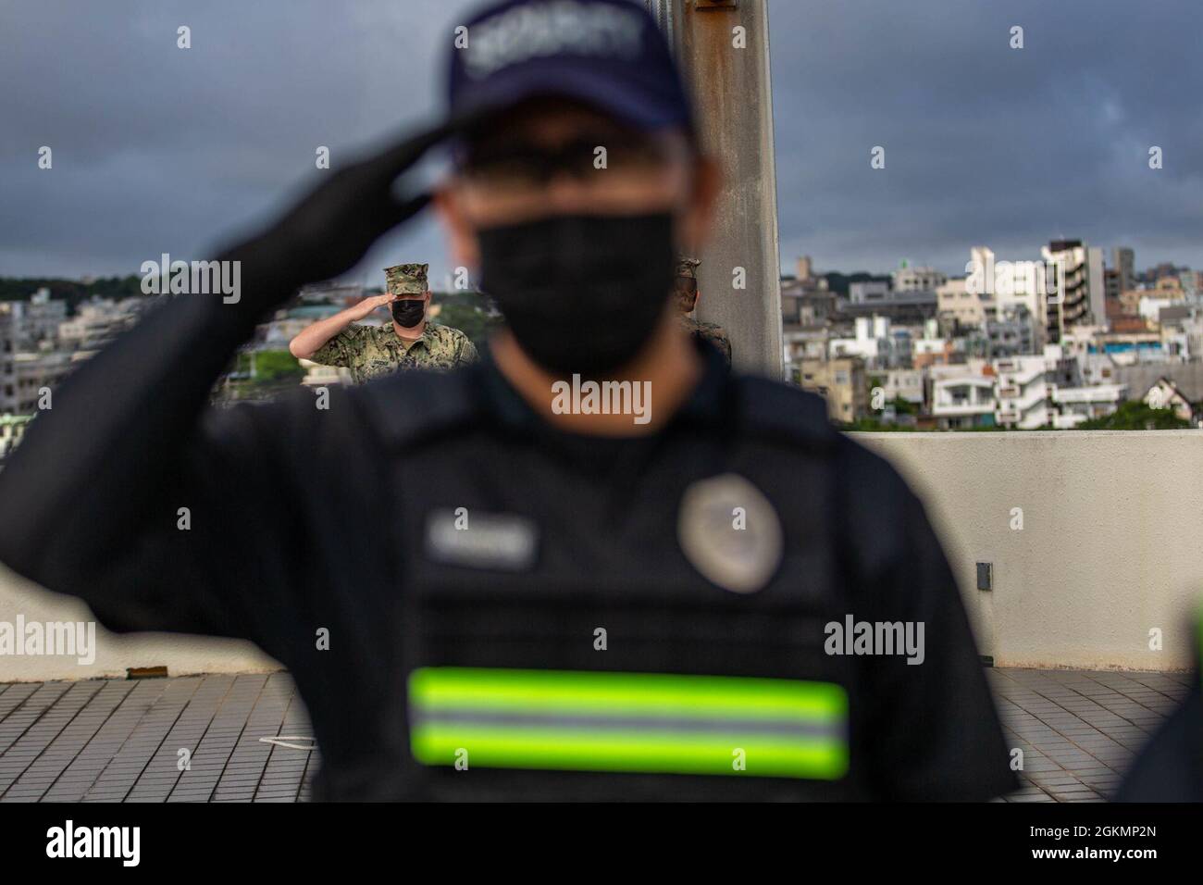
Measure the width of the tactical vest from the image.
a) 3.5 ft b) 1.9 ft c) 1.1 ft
c
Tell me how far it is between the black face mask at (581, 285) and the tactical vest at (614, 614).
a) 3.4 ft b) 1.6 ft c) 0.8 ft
c
